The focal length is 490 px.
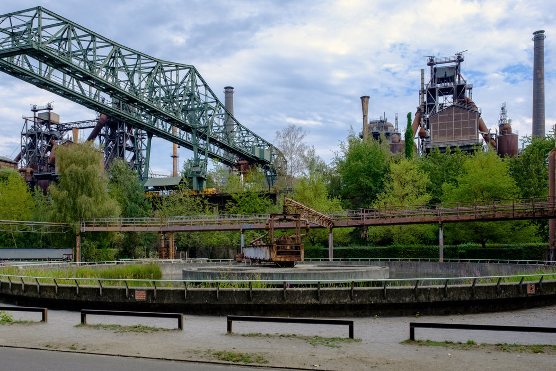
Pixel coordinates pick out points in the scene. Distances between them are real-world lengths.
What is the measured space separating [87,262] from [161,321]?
2046 centimetres

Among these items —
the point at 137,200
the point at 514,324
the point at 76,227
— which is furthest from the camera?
the point at 137,200

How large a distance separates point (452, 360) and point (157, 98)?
236ft

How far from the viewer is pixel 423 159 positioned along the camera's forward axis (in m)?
64.7

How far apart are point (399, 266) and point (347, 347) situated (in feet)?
87.1

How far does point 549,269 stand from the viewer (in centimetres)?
2537

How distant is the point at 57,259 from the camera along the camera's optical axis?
41251 mm

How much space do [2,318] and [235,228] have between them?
105ft

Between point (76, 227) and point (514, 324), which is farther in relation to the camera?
point (76, 227)

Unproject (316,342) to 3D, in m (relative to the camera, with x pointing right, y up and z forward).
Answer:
(0.92, -3.74, 11.68)

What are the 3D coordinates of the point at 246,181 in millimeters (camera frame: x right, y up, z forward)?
(-5111, 637, 78341)

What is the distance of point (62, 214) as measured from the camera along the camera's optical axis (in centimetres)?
4545

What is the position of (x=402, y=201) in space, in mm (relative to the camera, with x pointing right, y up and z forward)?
(13509, -1754, 53388)

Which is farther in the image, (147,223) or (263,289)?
(147,223)

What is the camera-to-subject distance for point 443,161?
60.0 metres

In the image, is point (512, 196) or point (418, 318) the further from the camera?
point (512, 196)

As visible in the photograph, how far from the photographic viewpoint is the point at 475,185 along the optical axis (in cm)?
4595

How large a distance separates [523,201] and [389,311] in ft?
132

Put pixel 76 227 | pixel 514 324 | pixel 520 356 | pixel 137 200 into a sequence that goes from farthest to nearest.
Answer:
pixel 137 200, pixel 76 227, pixel 514 324, pixel 520 356

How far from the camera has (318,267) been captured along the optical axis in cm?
2812

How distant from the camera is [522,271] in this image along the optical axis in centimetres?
2779

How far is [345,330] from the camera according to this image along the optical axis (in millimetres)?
13920

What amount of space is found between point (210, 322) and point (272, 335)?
3.44m
